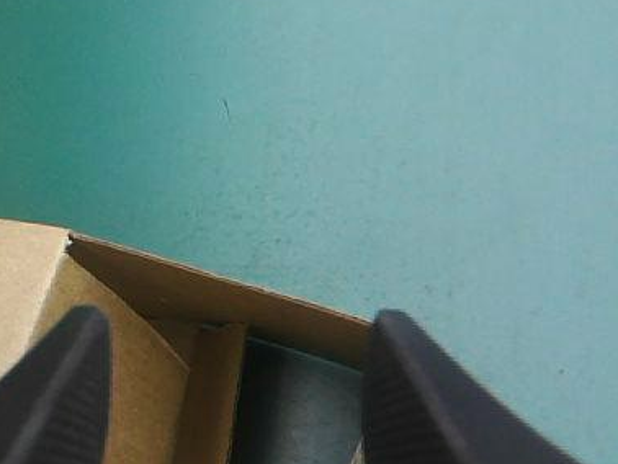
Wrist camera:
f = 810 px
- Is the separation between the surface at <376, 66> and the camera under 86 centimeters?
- yes
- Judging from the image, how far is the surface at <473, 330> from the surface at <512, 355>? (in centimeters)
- 2.1 centimeters
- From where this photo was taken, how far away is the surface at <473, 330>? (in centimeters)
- 41.5 centimeters
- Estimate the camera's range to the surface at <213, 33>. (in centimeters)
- 47.3 centimeters
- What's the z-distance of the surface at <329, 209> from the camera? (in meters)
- 0.437 meters
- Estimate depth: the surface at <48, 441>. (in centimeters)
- 8.8 centimeters
